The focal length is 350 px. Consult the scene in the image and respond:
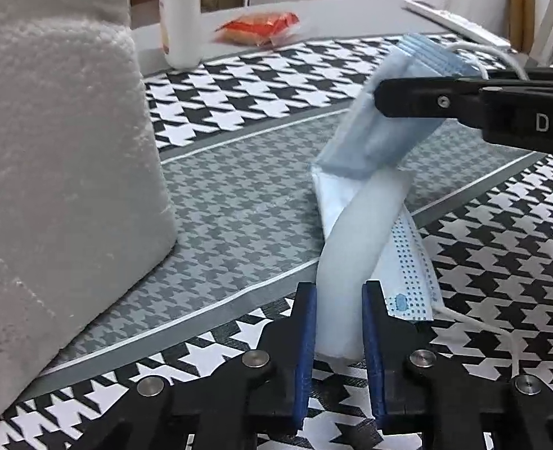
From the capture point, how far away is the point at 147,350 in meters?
0.138

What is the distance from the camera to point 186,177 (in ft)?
0.665

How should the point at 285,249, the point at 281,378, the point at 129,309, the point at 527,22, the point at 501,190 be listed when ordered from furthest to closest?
the point at 527,22 → the point at 501,190 → the point at 285,249 → the point at 129,309 → the point at 281,378

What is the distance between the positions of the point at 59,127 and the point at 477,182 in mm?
231

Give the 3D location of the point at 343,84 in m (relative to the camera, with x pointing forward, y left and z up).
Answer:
(0.275, -0.055, 0.120)

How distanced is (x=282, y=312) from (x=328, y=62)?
24.9cm

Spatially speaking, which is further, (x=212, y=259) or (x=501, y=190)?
(x=501, y=190)

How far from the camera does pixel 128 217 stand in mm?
131

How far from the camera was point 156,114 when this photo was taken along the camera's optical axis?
246 millimetres

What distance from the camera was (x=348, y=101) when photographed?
0.843ft

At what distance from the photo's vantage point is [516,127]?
0.285 feet

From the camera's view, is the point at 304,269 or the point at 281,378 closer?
the point at 281,378

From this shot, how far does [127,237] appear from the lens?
0.446 feet

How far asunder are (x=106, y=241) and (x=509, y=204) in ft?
0.749

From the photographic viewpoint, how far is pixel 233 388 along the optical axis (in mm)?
72

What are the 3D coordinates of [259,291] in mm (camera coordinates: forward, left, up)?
(156, 8, -30)

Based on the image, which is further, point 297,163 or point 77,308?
point 297,163

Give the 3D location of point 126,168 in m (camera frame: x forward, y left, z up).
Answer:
(0.117, 0.056, 0.019)

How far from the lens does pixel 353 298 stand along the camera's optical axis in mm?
122

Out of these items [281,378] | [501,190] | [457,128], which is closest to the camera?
[281,378]

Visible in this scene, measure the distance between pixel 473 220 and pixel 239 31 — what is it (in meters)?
0.286

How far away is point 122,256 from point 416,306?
0.423 ft

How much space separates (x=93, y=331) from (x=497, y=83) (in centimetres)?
20.3
